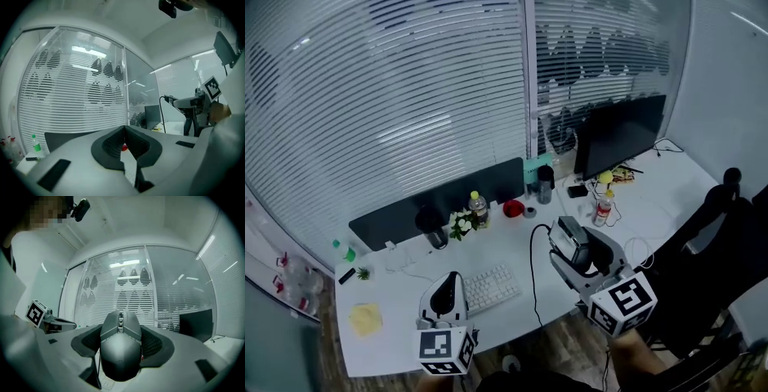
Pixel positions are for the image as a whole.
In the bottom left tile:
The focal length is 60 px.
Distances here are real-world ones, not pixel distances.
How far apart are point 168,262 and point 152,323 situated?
864 millimetres

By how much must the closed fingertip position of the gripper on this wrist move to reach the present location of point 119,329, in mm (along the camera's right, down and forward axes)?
(2, 2, -22)

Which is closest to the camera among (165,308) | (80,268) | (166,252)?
(165,308)

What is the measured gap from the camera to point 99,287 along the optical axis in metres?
0.874

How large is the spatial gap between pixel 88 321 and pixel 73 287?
0.995 meters

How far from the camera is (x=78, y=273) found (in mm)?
1200

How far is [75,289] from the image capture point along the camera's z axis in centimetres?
111.4

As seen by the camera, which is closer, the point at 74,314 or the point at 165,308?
the point at 165,308

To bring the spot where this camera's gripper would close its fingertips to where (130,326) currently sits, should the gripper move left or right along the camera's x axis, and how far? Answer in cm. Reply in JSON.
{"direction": "right", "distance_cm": 1.9}

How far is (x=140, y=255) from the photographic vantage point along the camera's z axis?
817mm

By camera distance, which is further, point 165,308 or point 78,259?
point 78,259

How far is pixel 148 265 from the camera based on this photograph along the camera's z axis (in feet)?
2.405

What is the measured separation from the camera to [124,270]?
0.831 metres

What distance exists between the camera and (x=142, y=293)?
0.681 meters

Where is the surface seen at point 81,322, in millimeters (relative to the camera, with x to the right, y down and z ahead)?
(-652, 444, 758)

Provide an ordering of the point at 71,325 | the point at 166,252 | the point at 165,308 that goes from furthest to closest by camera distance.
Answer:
the point at 166,252 > the point at 165,308 > the point at 71,325

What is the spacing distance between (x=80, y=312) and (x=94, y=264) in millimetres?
947

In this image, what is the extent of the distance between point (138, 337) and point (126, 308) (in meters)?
0.622

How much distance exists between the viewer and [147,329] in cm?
7.4

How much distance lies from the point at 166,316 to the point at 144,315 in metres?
0.252

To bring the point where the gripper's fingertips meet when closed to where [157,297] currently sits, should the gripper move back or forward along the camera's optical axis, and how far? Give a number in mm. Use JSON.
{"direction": "forward", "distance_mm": 493}

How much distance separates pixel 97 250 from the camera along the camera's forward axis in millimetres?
1110

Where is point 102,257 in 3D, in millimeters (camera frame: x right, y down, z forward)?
(-420, -771, 1022)

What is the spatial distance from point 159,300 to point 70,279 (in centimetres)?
204.1

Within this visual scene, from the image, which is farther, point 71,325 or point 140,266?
point 140,266

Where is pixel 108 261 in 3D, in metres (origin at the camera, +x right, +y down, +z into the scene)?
(-0.263, -0.611, 0.952)

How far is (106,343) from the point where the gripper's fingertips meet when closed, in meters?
0.046
